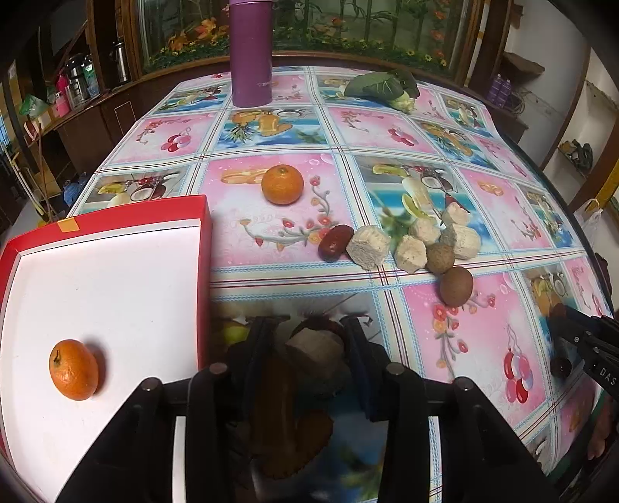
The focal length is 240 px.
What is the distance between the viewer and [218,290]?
13.9 cm

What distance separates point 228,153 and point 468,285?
0.798ft

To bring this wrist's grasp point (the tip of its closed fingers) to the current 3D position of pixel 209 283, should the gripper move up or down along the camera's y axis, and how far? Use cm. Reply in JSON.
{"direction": "up", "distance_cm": 2.1}

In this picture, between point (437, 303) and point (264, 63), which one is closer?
point (437, 303)

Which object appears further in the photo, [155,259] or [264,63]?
[264,63]

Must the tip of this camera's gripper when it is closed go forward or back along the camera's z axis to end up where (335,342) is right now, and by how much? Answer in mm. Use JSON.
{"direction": "back", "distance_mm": 27}

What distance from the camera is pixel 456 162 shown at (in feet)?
0.827

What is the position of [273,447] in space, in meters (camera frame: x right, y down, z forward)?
(-0.017, 0.092, 0.092)

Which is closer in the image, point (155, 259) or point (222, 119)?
point (155, 259)

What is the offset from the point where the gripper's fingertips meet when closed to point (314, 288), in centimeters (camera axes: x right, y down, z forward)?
(0.5, -1.9, 1.4)

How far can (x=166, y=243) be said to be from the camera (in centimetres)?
14.8

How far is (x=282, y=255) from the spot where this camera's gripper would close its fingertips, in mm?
49

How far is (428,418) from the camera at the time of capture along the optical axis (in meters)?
0.052

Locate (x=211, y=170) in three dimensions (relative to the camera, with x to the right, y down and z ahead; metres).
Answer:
(-0.092, -0.087, 0.204)

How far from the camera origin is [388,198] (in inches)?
7.70

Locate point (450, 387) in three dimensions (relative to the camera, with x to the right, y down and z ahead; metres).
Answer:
(0.053, 0.047, 0.068)

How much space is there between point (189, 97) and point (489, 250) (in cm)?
51.7

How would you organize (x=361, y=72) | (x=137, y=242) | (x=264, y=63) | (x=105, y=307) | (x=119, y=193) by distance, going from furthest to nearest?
1. (x=361, y=72)
2. (x=264, y=63)
3. (x=119, y=193)
4. (x=137, y=242)
5. (x=105, y=307)

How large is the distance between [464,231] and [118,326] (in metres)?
0.247

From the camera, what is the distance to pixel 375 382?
0.240ft

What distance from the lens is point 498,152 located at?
323 millimetres

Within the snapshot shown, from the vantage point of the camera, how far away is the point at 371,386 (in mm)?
71

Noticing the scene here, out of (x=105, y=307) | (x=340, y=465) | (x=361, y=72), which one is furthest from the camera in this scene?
(x=361, y=72)

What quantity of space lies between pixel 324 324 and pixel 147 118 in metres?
0.405

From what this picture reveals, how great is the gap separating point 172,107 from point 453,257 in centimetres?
45.3

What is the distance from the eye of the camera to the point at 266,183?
168mm

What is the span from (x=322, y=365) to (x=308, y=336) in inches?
0.58
